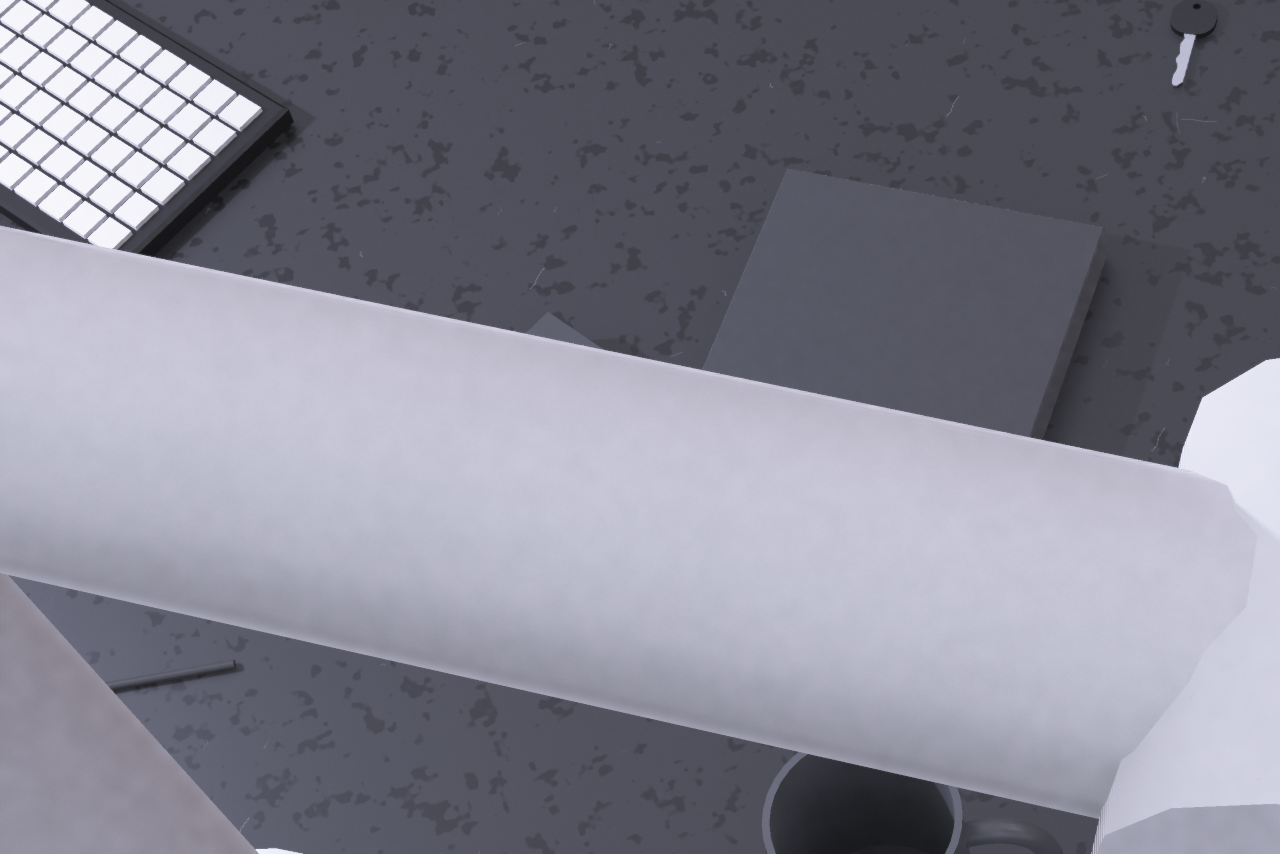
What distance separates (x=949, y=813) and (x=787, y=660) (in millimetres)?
566

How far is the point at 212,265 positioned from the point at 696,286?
249 mm

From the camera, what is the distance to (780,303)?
1389mm

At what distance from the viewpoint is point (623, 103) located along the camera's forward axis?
1.506m

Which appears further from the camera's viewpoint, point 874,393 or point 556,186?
point 556,186

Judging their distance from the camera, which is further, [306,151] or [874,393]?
[306,151]

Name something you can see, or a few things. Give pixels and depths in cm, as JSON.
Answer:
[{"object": "key", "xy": [1190, 30], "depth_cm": 146.6}]

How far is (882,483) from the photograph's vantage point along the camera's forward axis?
632 mm

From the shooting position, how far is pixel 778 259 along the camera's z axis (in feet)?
4.606

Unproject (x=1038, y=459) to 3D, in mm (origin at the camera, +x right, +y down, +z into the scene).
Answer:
(86, 7, 641)

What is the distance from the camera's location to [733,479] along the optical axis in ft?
2.076

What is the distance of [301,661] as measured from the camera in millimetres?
1351

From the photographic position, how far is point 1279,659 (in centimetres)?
60.1

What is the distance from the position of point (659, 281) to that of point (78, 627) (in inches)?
12.64

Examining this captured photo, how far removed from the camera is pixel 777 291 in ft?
4.572

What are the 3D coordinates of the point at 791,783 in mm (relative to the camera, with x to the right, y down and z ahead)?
(60, 141, 1172)

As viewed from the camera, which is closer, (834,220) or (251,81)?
(834,220)

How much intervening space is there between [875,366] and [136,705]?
37.1 cm
